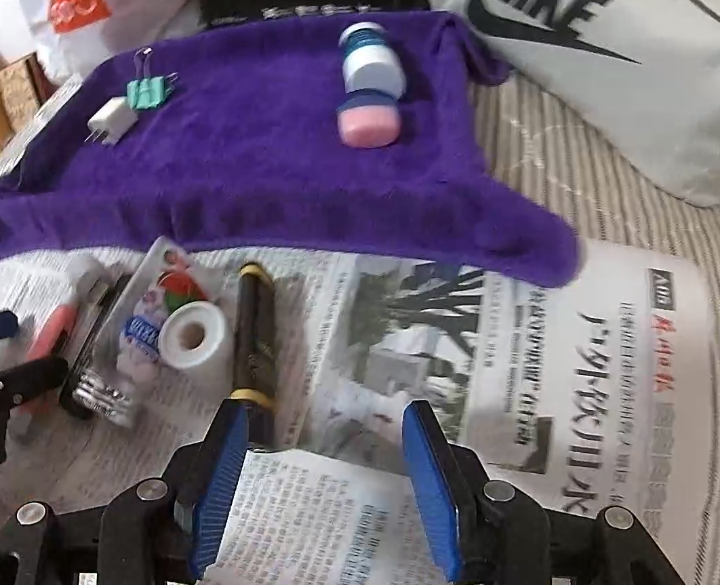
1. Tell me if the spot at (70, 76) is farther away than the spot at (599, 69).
Yep.
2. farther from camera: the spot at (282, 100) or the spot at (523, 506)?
spot at (282, 100)
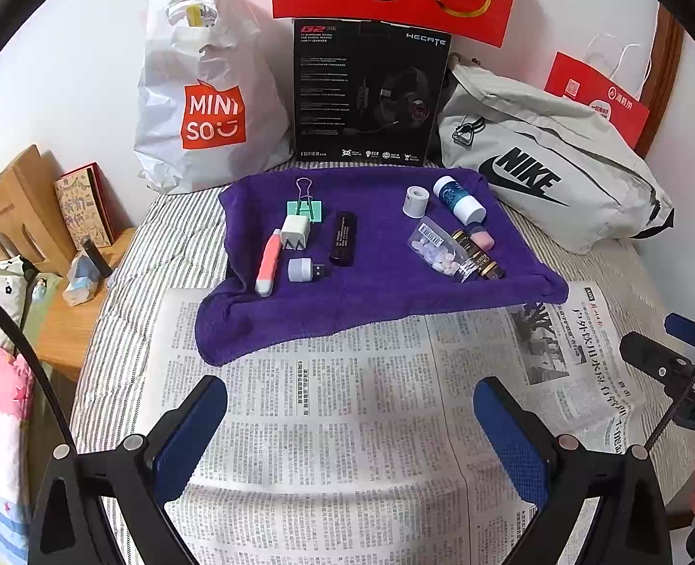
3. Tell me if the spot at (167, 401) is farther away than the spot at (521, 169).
Nope.
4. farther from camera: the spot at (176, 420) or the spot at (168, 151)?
spot at (168, 151)
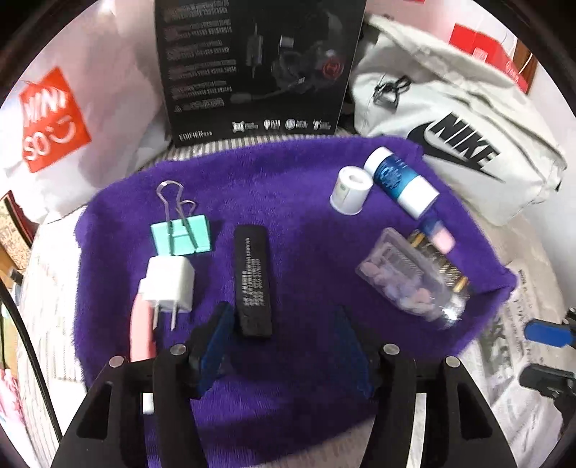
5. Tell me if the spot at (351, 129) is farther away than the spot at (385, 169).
Yep.
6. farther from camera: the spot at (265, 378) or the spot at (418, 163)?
spot at (418, 163)
